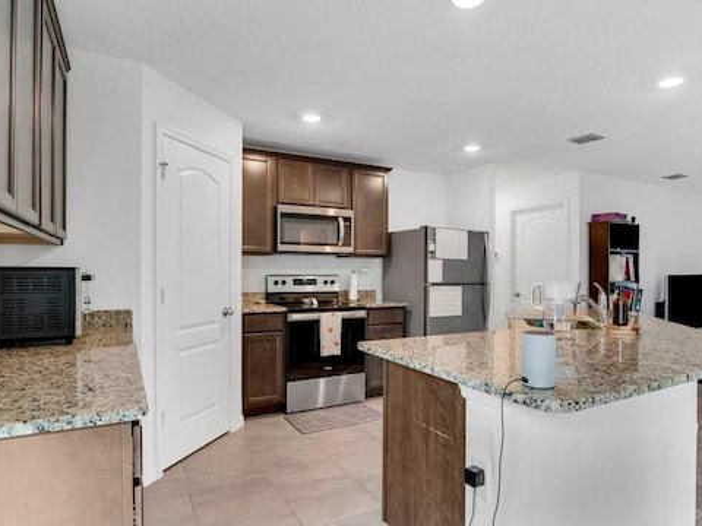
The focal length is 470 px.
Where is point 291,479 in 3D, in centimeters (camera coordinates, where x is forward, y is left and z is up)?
(278, 35, -129)

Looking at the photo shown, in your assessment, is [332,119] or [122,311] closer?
[122,311]

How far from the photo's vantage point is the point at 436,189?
5.51m

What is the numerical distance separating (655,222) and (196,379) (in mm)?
5945

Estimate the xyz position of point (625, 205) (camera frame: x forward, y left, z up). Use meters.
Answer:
(5.63, -3.38, 0.71)

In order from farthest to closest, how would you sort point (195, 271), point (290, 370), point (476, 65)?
point (290, 370) → point (195, 271) → point (476, 65)

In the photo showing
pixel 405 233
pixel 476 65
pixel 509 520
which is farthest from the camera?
pixel 405 233

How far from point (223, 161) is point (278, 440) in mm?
2067

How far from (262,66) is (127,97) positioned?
77 centimetres

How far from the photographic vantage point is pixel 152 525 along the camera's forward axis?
2.29 metres

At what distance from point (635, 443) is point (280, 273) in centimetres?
342

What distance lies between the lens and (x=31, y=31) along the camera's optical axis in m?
1.68

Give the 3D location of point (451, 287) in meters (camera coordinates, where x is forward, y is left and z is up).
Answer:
(4.60, -1.00, -0.24)

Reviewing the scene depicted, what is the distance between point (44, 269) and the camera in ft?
7.10

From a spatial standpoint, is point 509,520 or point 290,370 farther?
point 290,370

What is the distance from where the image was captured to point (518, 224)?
19.5ft

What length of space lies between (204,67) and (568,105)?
2394 mm

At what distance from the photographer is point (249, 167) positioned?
13.4ft

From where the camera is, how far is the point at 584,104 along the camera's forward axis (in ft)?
10.3

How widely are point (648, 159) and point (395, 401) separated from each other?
4.14 m

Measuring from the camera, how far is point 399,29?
2239mm

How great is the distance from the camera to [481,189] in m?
5.02

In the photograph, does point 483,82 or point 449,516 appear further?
point 483,82
